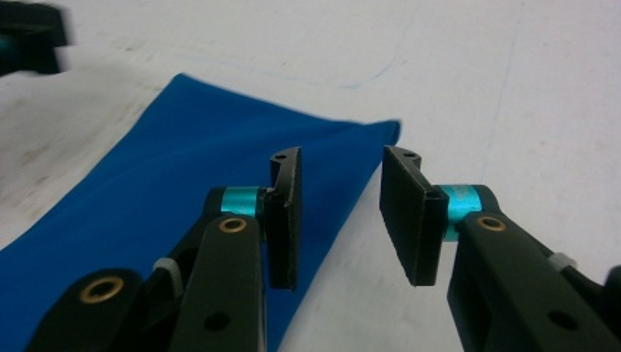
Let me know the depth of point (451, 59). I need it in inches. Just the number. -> 8.4
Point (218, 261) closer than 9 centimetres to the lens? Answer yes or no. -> yes
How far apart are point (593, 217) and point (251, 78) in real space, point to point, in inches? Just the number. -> 8.5
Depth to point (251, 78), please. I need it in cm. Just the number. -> 23.6
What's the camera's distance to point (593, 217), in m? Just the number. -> 0.145
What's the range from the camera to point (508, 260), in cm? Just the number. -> 6.1
